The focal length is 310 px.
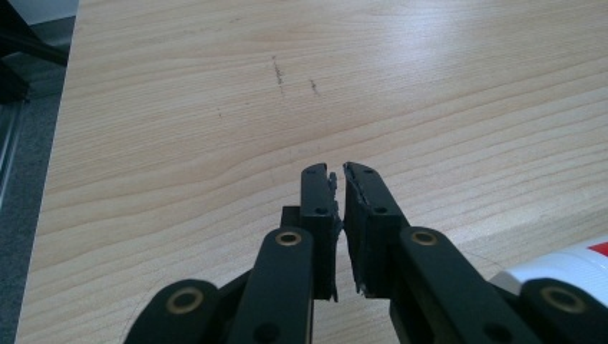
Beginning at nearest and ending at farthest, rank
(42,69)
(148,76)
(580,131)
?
(580,131)
(148,76)
(42,69)

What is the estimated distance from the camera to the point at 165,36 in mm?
247

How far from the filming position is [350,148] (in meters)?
0.18

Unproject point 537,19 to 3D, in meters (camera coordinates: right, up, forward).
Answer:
(0.172, 0.113, 0.229)

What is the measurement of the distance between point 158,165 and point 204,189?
0.04m

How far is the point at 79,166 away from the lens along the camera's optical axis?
18.6 cm

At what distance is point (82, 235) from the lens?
163mm

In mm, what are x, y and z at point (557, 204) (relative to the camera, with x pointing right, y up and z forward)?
(127, -16, 155)

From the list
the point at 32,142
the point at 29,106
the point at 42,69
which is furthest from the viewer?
the point at 42,69

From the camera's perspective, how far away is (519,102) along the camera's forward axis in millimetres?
190

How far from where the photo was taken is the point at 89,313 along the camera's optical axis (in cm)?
14.2

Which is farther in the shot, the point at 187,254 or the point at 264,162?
the point at 264,162

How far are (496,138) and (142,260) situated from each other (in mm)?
202

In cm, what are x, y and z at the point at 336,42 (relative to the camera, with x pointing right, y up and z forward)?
(2.4, 9.6, 22.9)

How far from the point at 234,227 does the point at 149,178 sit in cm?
6.2

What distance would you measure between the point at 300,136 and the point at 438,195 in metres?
0.08

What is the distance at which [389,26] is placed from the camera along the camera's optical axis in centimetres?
23.5

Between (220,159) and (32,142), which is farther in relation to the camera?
(32,142)

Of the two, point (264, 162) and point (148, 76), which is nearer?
point (264, 162)

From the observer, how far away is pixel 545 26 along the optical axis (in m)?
0.22

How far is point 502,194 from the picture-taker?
160mm

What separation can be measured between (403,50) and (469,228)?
133 millimetres

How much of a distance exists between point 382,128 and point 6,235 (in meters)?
1.15
